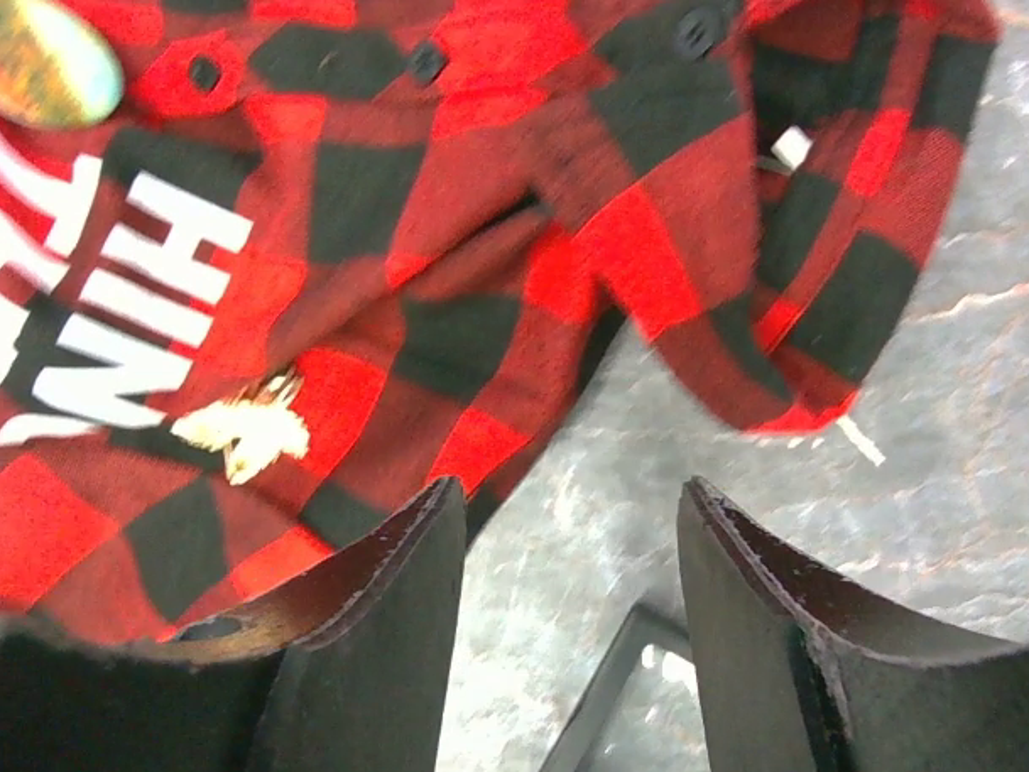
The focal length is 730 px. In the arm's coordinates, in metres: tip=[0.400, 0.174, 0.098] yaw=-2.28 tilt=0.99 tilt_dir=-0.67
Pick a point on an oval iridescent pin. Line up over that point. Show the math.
Oval iridescent pin: pixel (36, 58)
Where the gripper would land: (587, 488)
Offset right in the image ≈ -0.161 m
Offset up in the image ≈ 0.126 m
Image right, in the arm's axes = (cos(yaw), sin(yaw)) = (cos(-2.28), sin(-2.28)) = (-0.651, -0.759)
Image up, in the arm's axes = (-sin(yaw), cos(yaw)) = (0.759, -0.651)
Move = offset right · image right + offset up · image up = -0.161 · (-0.651, -0.759) + 0.126 · (0.759, -0.651) = (0.200, 0.040) m
Goal = tip + move = (0.400, 0.174) + (0.200, 0.040) = (0.600, 0.214) m
Distance to move = √(0.200² + 0.040²) = 0.204 m
Lined up before moving (within 0.02 m)? 0.204 ≥ 0.02, so no
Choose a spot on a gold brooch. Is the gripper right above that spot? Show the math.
Gold brooch: pixel (250, 426)
Where the gripper would land: (587, 488)
Offset right in the image ≈ -0.111 m
Offset up in the image ≈ 0.020 m
Image right, in the arm's axes = (cos(yaw), sin(yaw)) = (cos(-2.28), sin(-2.28)) = (-0.651, -0.759)
Image up, in the arm's axes = (-sin(yaw), cos(yaw)) = (0.759, -0.651)
Move = offset right · image right + offset up · image up = -0.111 · (-0.651, -0.759) + 0.020 · (0.759, -0.651) = (0.087, 0.071) m
Goal = tip + move = (0.400, 0.174) + (0.087, 0.071) = (0.487, 0.245) m
Distance to move = √(0.087² + 0.071²) = 0.112 m
Lined up (within 0.02 m)? 0.112 ≥ 0.02, so no
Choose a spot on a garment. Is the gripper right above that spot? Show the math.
Garment: pixel (389, 184)
Where the gripper would land: (587, 488)
Offset right in the image ≈ -0.055 m
Offset up in the image ≈ 0.087 m
Image right, in the arm's axes = (cos(yaw), sin(yaw)) = (cos(-2.28), sin(-2.28)) = (-0.651, -0.759)
Image up, in the arm's axes = (-sin(yaw), cos(yaw)) = (0.759, -0.651)
Move = offset right · image right + offset up · image up = -0.055 · (-0.651, -0.759) + 0.087 · (0.759, -0.651) = (0.102, -0.015) m
Goal = tip + move = (0.400, 0.174) + (0.102, -0.015) = (0.502, 0.159) m
Distance to move = √(0.102² + (-0.015)²) = 0.103 m
Lined up (within 0.02 m)? 0.103 ≥ 0.02, so no
